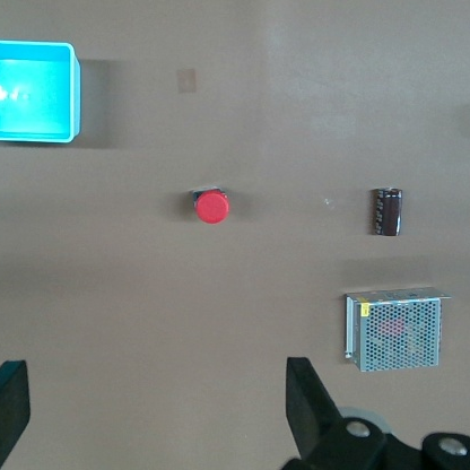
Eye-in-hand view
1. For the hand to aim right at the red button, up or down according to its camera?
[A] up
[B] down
[A]
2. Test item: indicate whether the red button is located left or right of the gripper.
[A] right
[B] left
[A]
